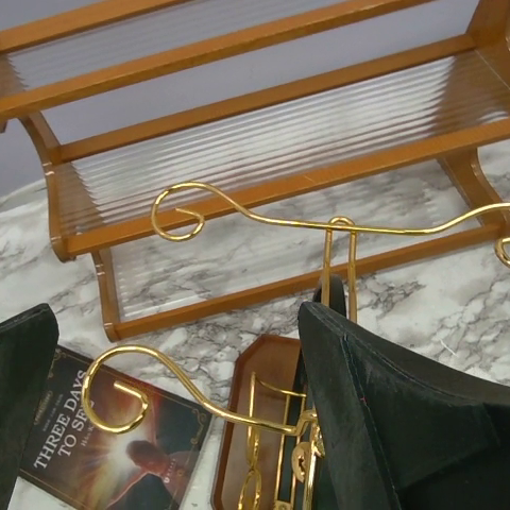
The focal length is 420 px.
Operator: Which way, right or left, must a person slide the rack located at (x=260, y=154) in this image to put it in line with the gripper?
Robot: Left
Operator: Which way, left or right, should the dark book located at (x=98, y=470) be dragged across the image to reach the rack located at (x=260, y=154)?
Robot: Right
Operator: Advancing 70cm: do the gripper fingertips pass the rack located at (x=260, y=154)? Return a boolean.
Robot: True
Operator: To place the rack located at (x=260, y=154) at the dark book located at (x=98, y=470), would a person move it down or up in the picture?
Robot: Down
